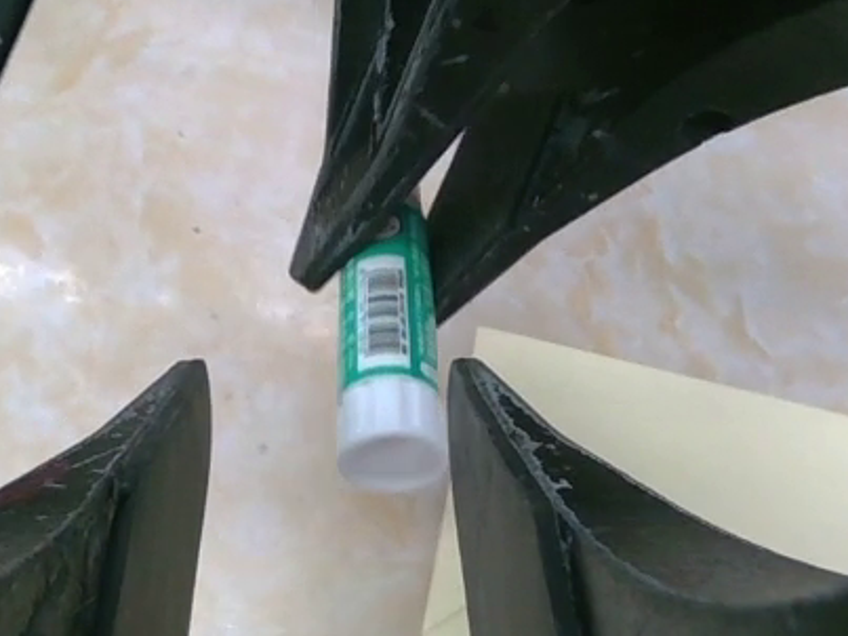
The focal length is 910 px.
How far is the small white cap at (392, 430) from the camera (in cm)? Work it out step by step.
Physical span ≈ 2.1 cm
Endpoints: (392, 375), (392, 491)
Span in pixels = 491 - 375 = 116 px
Distance from the camera = focal length * physical span / span in pixels = 910 * 2.1 / 116 = 16.5 cm
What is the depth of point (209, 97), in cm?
37.7
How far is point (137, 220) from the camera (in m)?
0.34
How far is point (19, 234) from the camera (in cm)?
33.7
